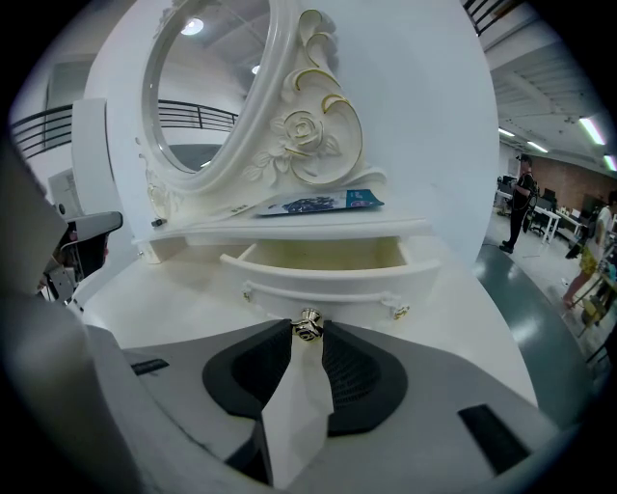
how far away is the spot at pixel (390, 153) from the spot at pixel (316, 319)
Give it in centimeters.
~25.9 centimeters

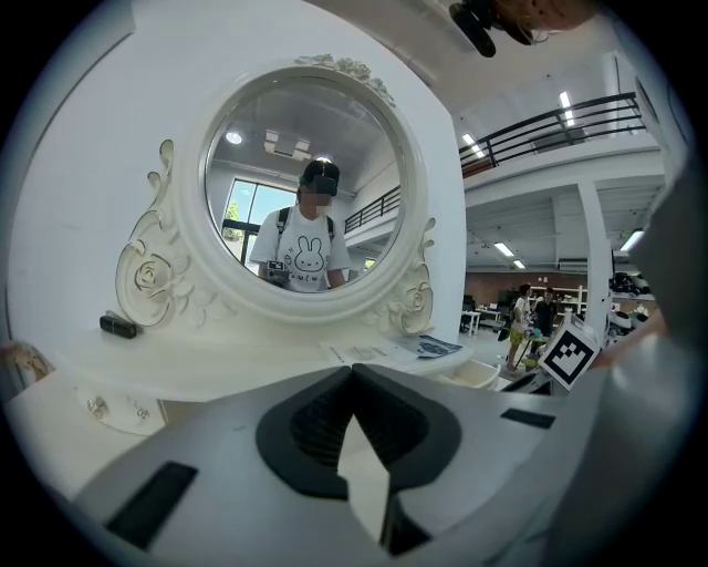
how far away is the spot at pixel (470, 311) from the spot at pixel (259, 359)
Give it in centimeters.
~638.4 centimeters

